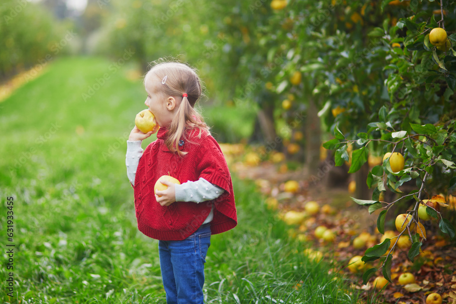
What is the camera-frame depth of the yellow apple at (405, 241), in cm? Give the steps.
Edge pixels: (397, 242), (411, 242)
Physical size across the view ≈ 7.8 cm
Apparent size = 411 − 397 = 14 px
Focal length ≈ 340 px
Distance from the camera = focal length × physical size ÷ apparent size = 340 × 7.8 ÷ 14 = 189.4 cm
